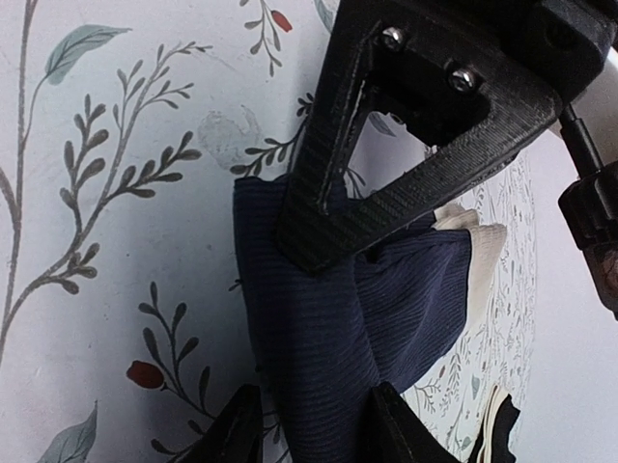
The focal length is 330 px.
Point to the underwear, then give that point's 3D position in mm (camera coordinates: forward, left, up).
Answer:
[319, 318], at (81, -2, -23)

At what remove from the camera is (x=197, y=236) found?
0.088 m

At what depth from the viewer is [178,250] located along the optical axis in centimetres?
8.4

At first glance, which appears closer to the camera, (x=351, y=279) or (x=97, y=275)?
(x=97, y=275)

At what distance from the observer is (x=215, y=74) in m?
0.094

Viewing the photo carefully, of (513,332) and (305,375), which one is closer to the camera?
(305,375)

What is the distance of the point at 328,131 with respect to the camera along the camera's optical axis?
0.081 meters

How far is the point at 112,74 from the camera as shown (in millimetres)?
71

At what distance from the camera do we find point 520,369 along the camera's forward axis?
0.401 m

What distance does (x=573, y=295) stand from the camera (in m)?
0.432

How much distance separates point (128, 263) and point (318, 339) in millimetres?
52

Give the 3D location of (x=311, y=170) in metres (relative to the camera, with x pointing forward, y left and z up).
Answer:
(0.082, 0.000, 0.015)

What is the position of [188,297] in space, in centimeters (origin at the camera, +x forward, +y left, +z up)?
(8.5, 3.4, -1.9)

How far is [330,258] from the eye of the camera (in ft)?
0.265

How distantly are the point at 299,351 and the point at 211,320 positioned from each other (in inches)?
1.12

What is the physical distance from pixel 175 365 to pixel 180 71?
0.278ft

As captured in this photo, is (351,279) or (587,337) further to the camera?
(587,337)

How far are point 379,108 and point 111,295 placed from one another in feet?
0.341
